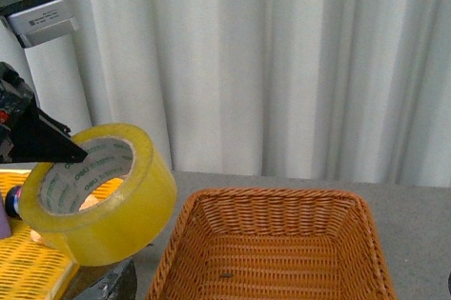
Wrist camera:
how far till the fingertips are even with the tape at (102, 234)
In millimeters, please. About 144 millimeters along the axis.
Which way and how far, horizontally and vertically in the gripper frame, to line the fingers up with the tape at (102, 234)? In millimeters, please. The sideways and vertical offset from the gripper's axis to the tape at (102, 234) is 119 millimeters to the left and 101 millimeters down.
